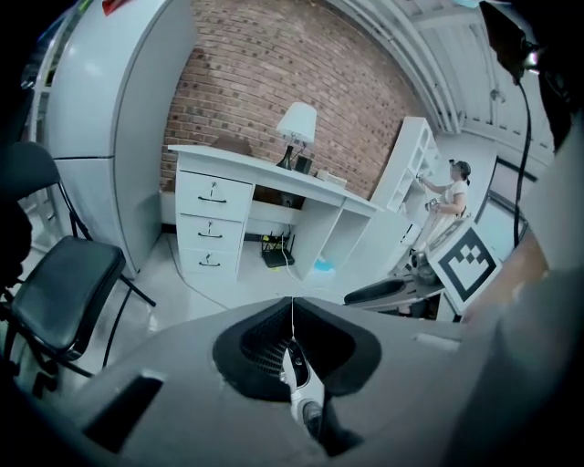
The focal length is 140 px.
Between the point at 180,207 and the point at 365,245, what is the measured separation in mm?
1782

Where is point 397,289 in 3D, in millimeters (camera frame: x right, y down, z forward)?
(159, 90, 169)

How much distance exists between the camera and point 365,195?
1.612 meters

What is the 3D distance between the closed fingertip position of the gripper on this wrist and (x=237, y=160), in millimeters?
487

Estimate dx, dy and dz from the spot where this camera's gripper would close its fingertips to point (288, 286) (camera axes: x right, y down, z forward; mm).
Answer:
(-34, 361, 853)

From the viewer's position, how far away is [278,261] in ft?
3.665

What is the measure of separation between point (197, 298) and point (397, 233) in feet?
5.836

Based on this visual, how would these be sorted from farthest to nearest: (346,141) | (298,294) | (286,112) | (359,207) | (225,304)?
(346,141) → (298,294) → (359,207) → (225,304) → (286,112)

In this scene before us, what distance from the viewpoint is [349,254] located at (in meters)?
1.070

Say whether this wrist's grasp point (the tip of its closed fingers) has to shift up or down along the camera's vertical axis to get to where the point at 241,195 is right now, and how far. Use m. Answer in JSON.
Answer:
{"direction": "up", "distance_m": 0.199}

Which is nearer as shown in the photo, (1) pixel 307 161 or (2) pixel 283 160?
(2) pixel 283 160

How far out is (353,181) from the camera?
56.48 inches

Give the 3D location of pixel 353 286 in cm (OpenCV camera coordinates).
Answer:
(58.5, 54.3, 120.0)

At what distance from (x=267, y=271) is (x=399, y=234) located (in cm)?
134.2

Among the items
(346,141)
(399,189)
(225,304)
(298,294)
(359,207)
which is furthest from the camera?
(399,189)

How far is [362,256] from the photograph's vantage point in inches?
62.68

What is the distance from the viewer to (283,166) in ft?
2.417

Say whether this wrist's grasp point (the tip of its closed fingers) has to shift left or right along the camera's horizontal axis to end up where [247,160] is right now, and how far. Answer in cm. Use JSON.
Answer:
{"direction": "left", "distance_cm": 16.9}

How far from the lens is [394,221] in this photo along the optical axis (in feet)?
4.216

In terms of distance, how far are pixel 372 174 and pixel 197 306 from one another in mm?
2042

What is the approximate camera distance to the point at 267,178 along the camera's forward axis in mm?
558

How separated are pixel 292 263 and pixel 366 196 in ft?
4.185

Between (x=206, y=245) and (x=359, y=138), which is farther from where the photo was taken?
(x=359, y=138)

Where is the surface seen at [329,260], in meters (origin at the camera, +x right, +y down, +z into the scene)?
(0.350, 0.282, 1.246)

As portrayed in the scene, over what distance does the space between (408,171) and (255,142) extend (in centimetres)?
164.4

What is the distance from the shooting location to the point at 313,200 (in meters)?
1.068

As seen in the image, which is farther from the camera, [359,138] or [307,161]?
[359,138]
